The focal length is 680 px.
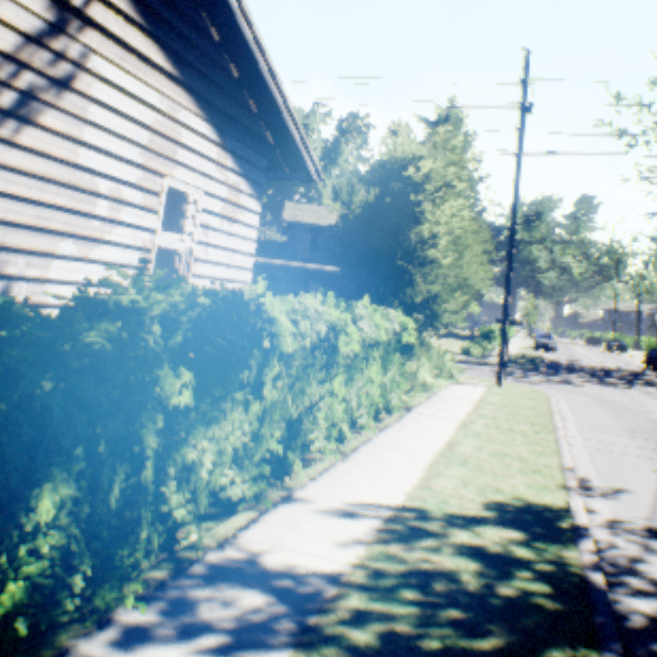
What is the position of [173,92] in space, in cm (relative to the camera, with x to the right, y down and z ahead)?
(-191, -291, 796)

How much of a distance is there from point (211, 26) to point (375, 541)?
21.5 feet

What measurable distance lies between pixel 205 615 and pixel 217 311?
7.61 ft

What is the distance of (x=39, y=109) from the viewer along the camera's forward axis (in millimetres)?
5905

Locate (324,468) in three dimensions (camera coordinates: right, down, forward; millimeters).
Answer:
(-69, 1788, 9541)

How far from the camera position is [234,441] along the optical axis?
644 centimetres

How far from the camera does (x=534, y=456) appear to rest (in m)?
12.3

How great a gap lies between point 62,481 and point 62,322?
930 millimetres

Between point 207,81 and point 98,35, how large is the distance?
93.3 inches

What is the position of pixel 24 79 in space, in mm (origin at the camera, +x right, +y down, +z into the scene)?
(-2685, -2198, 5664)

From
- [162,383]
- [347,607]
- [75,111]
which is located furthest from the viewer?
[75,111]

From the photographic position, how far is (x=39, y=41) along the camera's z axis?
226 inches

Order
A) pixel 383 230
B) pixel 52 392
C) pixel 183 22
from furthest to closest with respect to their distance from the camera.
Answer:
pixel 383 230, pixel 183 22, pixel 52 392

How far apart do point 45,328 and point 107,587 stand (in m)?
1.89

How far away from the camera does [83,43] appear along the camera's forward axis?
20.6ft

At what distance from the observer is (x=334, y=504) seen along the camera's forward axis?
800cm

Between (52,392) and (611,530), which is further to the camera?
(611,530)

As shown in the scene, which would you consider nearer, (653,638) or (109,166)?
(653,638)

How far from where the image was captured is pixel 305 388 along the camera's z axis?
848 centimetres

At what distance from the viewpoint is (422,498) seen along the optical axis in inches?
342

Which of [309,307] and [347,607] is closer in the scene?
[347,607]

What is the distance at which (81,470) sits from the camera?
4.43 meters

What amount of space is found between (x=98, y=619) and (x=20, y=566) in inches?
34.5
